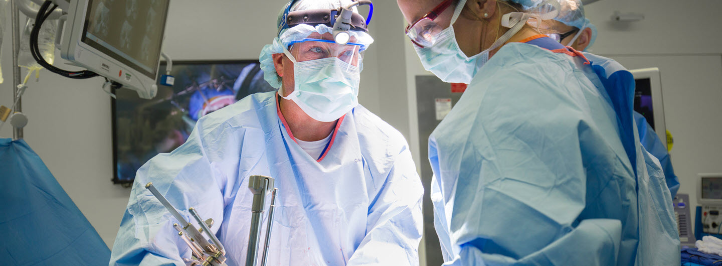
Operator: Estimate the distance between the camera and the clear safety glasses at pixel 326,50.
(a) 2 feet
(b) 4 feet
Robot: b
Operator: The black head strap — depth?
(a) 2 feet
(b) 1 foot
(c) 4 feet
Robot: c
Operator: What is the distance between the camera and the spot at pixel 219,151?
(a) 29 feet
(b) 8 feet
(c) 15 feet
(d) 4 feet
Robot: d
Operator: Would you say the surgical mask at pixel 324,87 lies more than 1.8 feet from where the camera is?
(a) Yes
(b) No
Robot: a
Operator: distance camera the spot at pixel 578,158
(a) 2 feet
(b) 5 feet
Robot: a
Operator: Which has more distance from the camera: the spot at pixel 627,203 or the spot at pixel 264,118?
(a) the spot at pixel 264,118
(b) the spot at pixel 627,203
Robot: a
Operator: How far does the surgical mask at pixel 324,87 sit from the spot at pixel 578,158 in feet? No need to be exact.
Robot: 2 feet
